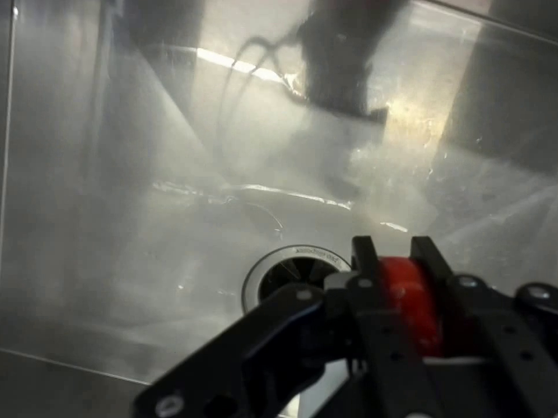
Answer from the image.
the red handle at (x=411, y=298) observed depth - 13.4 cm
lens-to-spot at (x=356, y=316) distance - 10.5 cm
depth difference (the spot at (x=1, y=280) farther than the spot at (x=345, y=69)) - 9.6 cm
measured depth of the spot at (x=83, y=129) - 38.2 cm
